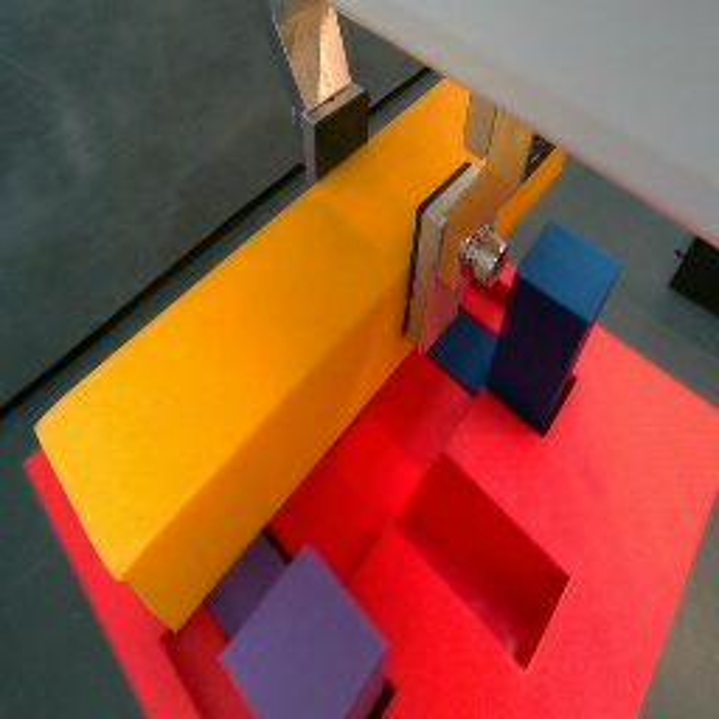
The image puts the purple post located at (304, 641) at a depth of 10.7 cm.
From the viewpoint of this photo, the blue post located at (549, 327) is 16.6 cm away.
The depth gap between the surface at (158, 669) and the farther surface at (287, 178) is 22.4 cm.
The distance from the camera to the surface at (650, 405) is 20.2 cm.
Along the camera's viewing axis, the surface at (178, 240) is 33.0 cm out.
From the viewpoint of this photo, the surface at (405, 209) is 12.9 cm away.
